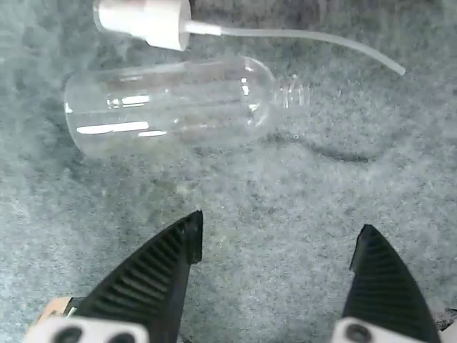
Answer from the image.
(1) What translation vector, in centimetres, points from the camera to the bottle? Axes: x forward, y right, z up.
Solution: (18.2, -1.5, 3.9)
